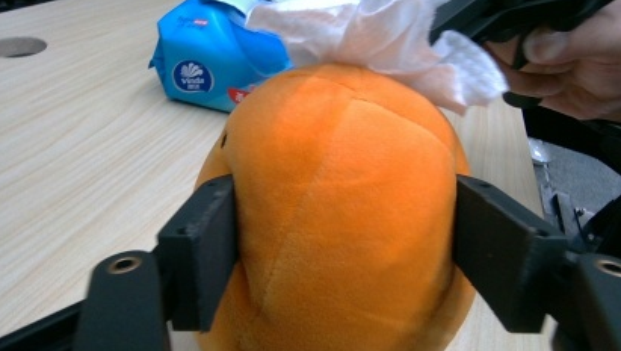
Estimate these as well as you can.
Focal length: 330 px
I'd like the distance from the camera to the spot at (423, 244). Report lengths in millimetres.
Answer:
approx. 76 mm
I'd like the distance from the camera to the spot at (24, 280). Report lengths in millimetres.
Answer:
approx. 172 mm
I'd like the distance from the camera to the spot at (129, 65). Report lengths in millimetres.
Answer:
approx. 336 mm
